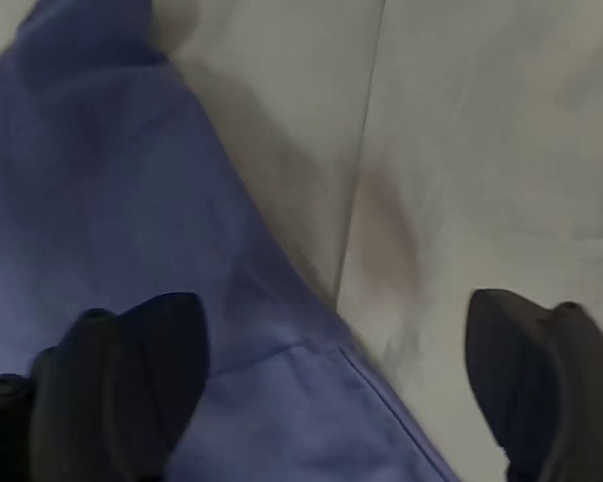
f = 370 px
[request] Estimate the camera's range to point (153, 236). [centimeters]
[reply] 13.1 centimeters
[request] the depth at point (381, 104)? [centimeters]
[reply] 13.9 centimeters
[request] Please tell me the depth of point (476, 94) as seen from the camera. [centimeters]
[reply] 14.1 centimeters
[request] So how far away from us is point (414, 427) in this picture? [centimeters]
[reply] 13.0 centimeters
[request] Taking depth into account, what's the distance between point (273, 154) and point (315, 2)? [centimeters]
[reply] 7.3 centimeters
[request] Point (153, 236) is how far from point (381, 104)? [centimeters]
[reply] 10.1 centimeters
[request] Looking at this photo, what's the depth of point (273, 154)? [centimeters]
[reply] 13.5 centimeters
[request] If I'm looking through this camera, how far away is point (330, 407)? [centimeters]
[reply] 13.1 centimeters
